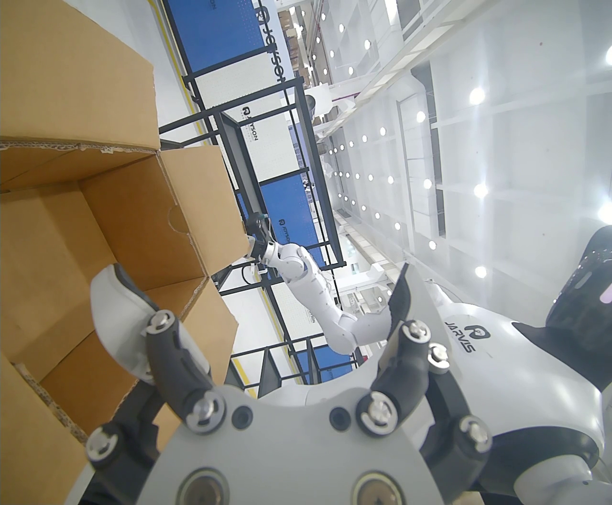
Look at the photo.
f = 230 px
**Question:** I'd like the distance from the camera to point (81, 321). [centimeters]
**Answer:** 31.6

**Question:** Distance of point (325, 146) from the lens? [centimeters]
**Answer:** 677.5

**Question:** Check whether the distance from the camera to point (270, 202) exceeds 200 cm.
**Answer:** Yes.

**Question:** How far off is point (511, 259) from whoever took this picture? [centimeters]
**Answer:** 397.8

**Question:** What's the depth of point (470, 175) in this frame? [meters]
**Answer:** 4.171

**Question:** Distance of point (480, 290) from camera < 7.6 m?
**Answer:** Yes.

